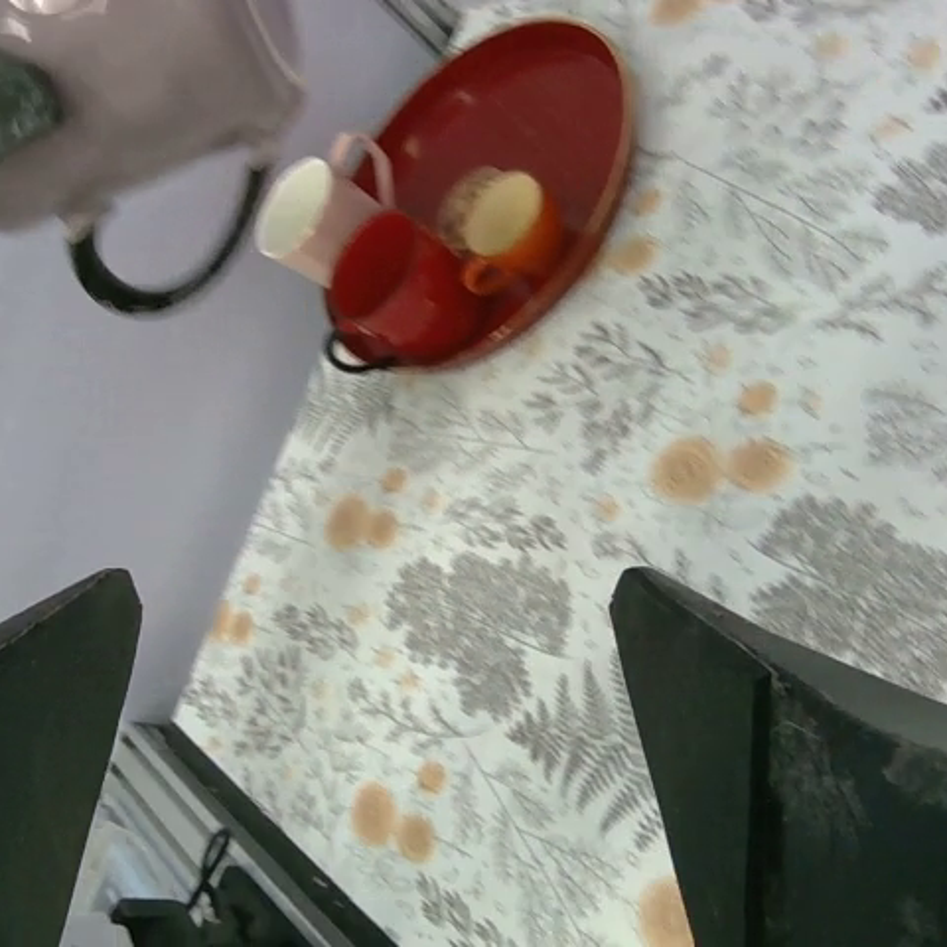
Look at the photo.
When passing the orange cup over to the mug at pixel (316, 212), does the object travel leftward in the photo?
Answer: yes
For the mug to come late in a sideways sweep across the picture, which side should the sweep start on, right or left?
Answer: right
